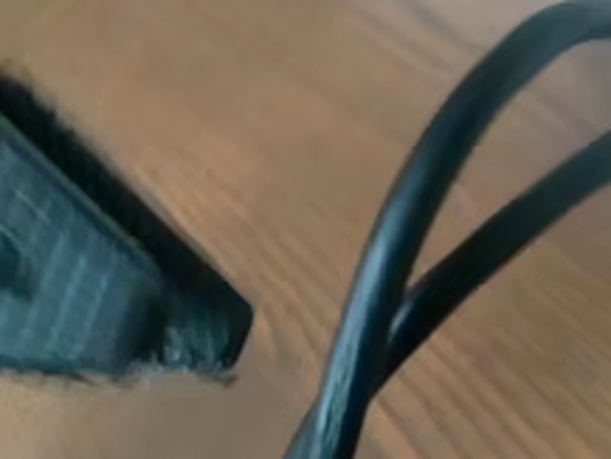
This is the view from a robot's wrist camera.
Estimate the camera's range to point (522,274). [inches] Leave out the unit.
18.2
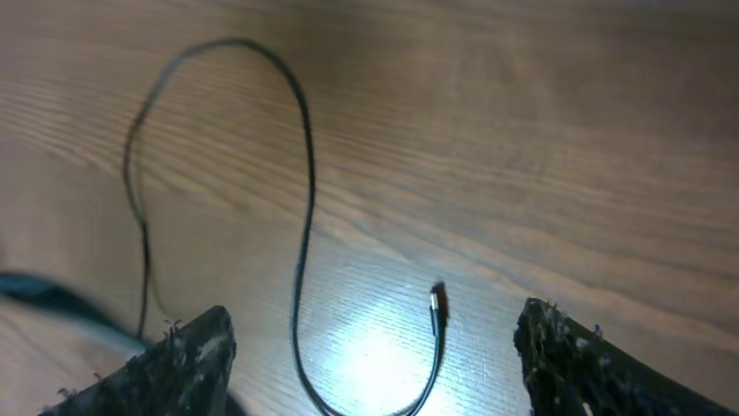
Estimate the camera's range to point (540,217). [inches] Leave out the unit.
10.8
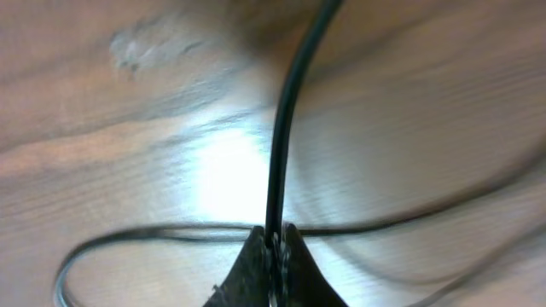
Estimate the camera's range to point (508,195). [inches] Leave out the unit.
5.8
